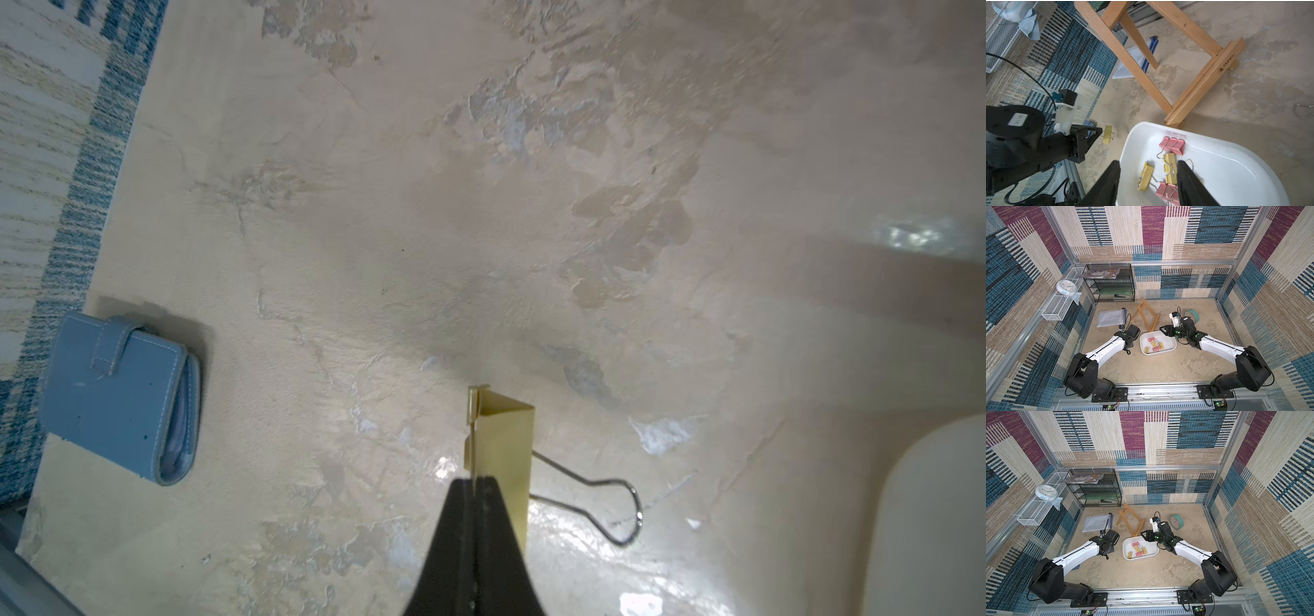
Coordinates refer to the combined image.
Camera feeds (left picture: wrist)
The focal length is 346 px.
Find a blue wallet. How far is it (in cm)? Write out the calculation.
Location: (120, 394)
Edges: (97, 455), (155, 336)
Size in the image = sqrt((155 - 97)^2 + (455 - 336)^2) = 132 px
Physical size: about 7.5 cm
Distance from the camera = focal length * physical size / size in the image = 346 * 7.5 / 132 = 19.7 cm
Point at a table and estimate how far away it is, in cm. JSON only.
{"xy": [426, 214], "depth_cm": 17.3}
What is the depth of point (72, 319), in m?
0.211
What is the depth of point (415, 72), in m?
0.178
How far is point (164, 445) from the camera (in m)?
0.194
